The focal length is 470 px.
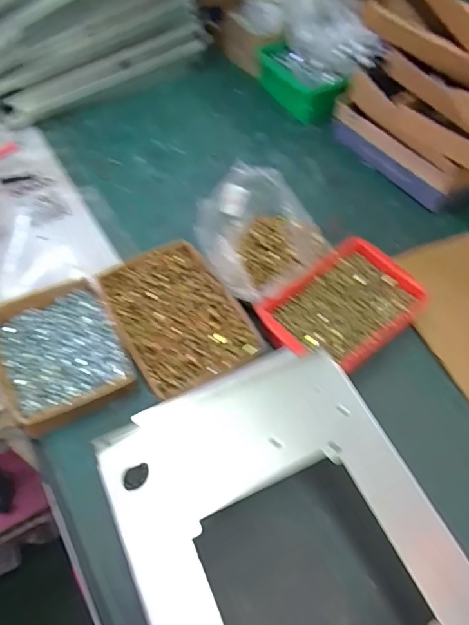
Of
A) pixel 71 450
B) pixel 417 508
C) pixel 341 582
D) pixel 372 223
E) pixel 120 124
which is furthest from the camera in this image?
pixel 120 124

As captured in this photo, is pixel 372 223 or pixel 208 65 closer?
pixel 372 223

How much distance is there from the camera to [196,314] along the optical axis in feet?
2.035

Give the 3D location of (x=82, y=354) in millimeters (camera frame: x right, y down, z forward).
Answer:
(-196, 55, 606)

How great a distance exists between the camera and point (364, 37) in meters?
0.780

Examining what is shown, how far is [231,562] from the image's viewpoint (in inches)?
18.61

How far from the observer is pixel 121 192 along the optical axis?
822mm

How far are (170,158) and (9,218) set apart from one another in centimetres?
28.6

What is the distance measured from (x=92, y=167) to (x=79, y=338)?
0.377m

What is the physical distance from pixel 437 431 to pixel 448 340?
0.121m

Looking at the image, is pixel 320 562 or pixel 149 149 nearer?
pixel 320 562

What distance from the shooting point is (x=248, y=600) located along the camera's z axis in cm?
46.0

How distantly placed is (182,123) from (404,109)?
41.1 centimetres

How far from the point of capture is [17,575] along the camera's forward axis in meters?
1.082

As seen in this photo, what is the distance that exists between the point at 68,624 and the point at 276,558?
0.719 metres

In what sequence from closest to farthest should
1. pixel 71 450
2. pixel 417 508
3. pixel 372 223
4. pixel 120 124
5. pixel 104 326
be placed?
pixel 417 508 < pixel 71 450 < pixel 104 326 < pixel 372 223 < pixel 120 124

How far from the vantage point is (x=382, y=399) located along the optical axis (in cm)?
65.2

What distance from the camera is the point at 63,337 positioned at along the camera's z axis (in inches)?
24.45

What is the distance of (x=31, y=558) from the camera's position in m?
1.106

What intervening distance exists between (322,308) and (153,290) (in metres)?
0.229

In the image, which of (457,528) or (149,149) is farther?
(149,149)

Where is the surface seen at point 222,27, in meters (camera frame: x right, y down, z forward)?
(-0.026, -0.615, 1.012)

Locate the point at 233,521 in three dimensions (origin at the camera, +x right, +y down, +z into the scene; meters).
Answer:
(-0.001, 0.215, 0.482)
